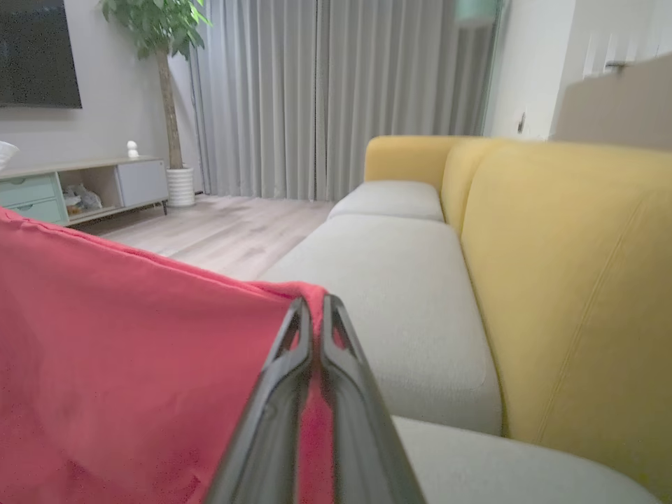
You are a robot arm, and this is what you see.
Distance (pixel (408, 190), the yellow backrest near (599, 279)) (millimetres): 1813
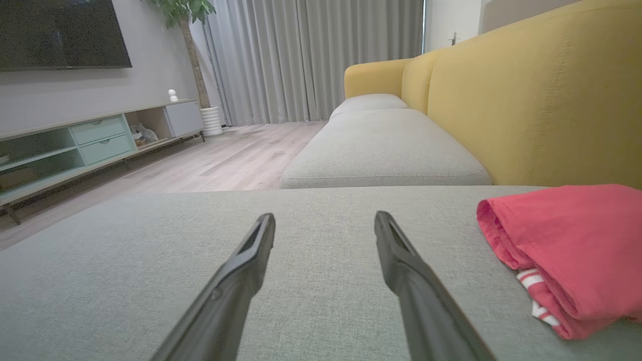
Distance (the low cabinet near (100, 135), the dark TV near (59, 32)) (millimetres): 818
